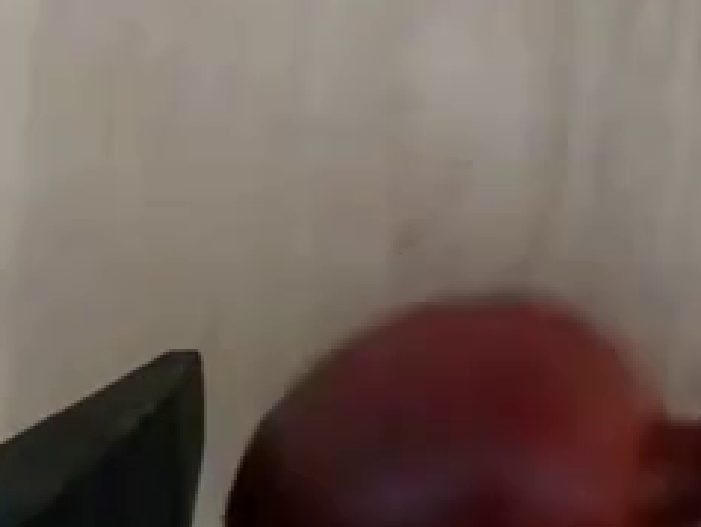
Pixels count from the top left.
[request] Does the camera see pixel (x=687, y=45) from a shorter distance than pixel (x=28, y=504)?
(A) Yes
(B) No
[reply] B
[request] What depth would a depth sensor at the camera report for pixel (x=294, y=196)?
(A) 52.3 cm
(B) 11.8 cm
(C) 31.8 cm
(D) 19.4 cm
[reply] B
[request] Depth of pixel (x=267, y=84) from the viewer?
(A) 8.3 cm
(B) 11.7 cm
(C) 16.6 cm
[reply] B
